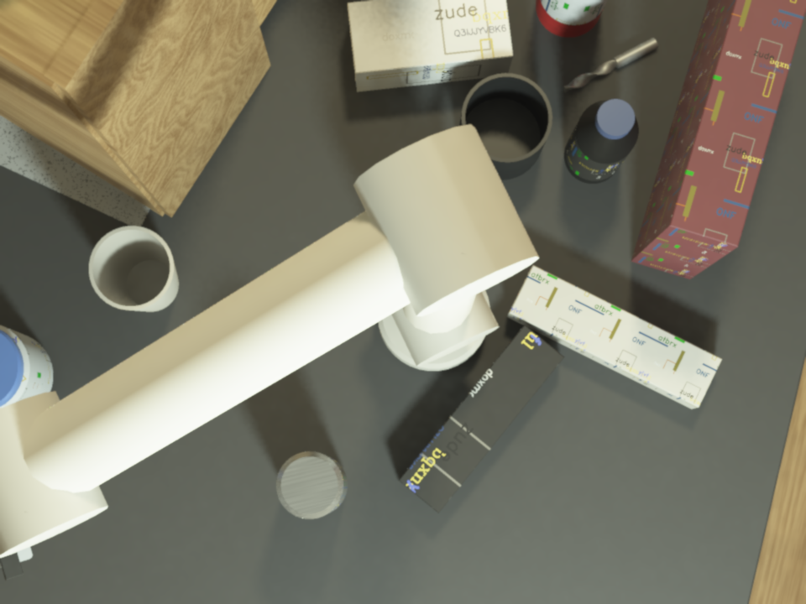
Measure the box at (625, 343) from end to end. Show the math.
Real span ≈ 18.1 cm
Endpoints: (519, 290), (709, 385)
Apparent span = sqrt((709 - 519)^2 + (385 - 290)^2) = 212 px
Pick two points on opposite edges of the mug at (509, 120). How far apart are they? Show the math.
Real span ≈ 8.2 cm
Endpoints: (480, 81), (538, 157)
Apparent span = sqrt((538 - 480)^2 + (157 - 81)^2) = 96 px
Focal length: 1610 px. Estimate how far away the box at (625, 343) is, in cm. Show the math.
Depth = focal length * real span / apparent span = 1610 * 18.1 / 212 = 137.5 cm
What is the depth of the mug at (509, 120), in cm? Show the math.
Depth = focal length * real span / apparent span = 1610 * 8.2 / 96 = 137.5 cm
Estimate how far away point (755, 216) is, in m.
1.429
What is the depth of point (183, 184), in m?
1.391
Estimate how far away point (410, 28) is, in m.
1.377
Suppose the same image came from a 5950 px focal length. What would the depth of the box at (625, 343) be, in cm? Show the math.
Depth = focal length * real span / apparent span = 5950 * 18.1 / 212 = 508.0 cm
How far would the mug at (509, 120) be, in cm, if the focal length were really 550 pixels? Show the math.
Depth = focal length * real span / apparent span = 550 * 8.2 / 96 = 47.0 cm
